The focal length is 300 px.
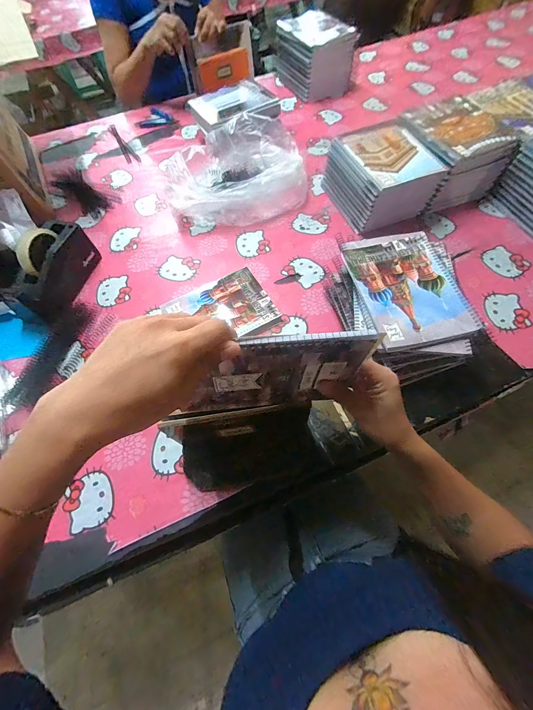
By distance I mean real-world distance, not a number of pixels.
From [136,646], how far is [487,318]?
5.081 ft

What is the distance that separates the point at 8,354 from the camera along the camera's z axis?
0.583 meters

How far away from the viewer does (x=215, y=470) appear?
46.1 cm

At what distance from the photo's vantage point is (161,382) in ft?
0.667

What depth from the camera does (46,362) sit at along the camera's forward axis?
0.580m

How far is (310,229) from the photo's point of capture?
27.39 inches

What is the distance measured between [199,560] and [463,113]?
1592 millimetres

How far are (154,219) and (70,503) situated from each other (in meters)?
0.634

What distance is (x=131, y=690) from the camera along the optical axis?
1060mm

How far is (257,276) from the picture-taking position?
637 mm

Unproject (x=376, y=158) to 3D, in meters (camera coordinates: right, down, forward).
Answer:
(0.227, -0.407, 0.616)

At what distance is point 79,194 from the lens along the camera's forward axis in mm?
803

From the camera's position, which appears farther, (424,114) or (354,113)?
(354,113)

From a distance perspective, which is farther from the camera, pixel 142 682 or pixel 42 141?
pixel 142 682

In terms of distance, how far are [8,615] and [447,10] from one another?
2866mm

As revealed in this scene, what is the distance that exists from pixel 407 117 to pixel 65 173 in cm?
91.5

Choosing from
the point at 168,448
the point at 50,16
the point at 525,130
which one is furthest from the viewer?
the point at 50,16

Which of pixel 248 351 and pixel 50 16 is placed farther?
pixel 50 16

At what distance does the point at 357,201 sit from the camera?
63.4cm

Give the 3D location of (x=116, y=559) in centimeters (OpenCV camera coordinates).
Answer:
(-21.0, 28.5, 42.0)

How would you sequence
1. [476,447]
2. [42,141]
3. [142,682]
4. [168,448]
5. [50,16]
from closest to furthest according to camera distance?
[168,448]
[42,141]
[142,682]
[476,447]
[50,16]

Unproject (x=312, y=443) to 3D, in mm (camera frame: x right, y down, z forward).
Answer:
(73, 140, 480)

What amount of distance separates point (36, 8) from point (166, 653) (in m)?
3.120
